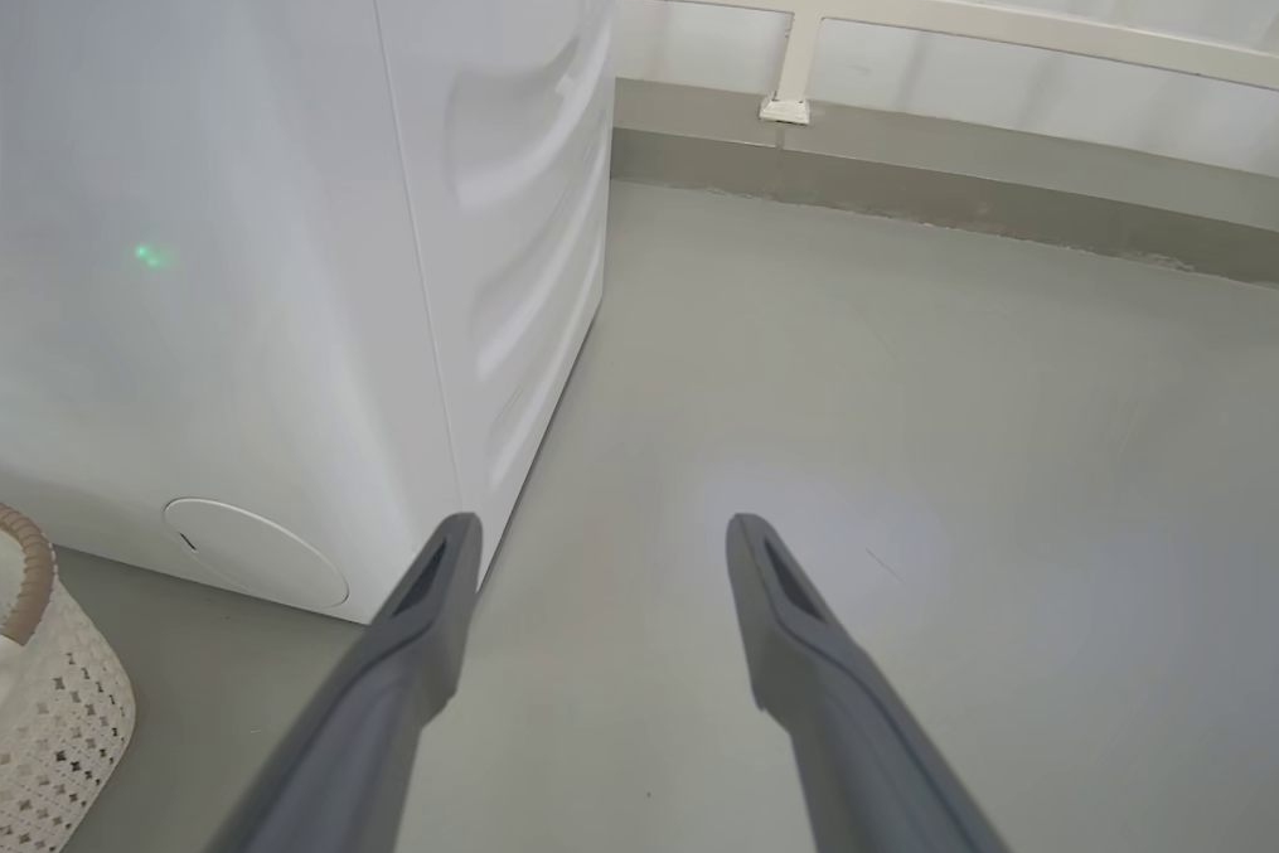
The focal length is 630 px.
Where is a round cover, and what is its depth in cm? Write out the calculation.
Location: (255, 555)
Opposite edges: (166, 505), (339, 604)
Span in pixels = sqrt((339 - 166)^2 + (604 - 505)^2) = 199 px
Real span ≈ 10.6 cm
Distance from the camera = focal length * real span / span in pixels = 630 * 10.6 / 199 = 33.6 cm
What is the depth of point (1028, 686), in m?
0.39
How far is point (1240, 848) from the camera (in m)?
0.31
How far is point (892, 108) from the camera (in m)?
0.97
